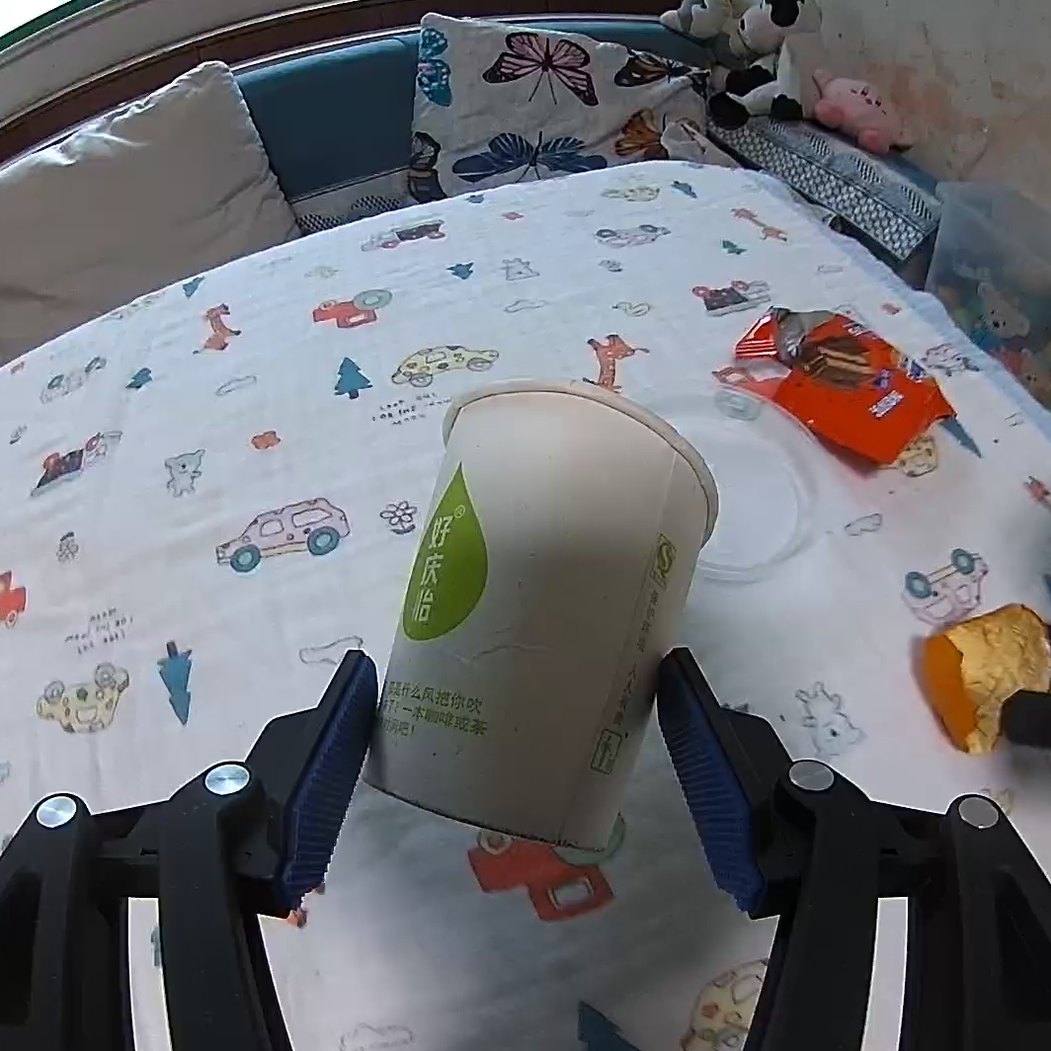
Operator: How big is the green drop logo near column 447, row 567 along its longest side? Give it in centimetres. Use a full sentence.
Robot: At full length, the green drop logo near column 447, row 567 measures close to 2.6 cm.
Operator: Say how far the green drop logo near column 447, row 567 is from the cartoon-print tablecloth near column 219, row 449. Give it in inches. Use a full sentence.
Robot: In the real scene, the green drop logo near column 447, row 567 and the cartoon-print tablecloth near column 219, row 449 are separated by 7.6 in, point to point.
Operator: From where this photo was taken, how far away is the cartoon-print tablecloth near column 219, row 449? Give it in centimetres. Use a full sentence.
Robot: The z-distance from the camera to the cartoon-print tablecloth near column 219, row 449 is 25.6 cm.
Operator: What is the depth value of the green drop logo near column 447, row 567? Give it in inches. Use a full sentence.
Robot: Looking through the camera, the green drop logo near column 447, row 567 is about 4.3 in away.
